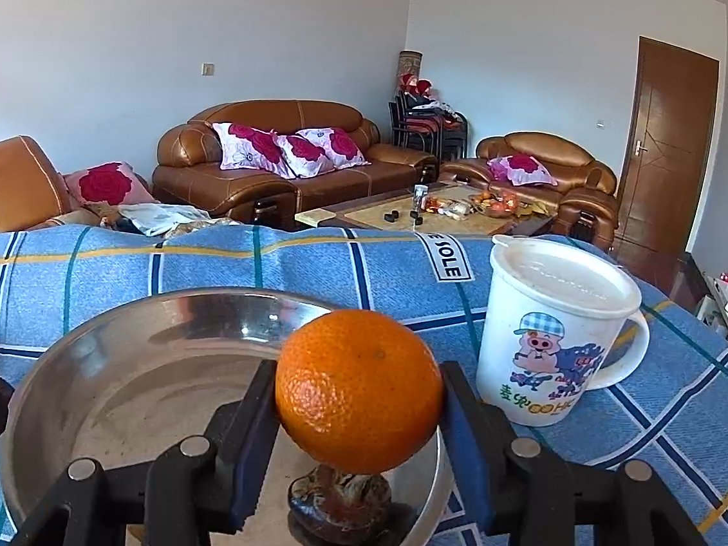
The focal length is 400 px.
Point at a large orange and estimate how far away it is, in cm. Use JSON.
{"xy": [360, 389], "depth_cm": 9.2}
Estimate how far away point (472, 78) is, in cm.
375.9
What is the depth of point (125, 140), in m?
2.140
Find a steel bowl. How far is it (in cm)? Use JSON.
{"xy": [139, 378], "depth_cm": 22.5}
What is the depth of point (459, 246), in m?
0.338
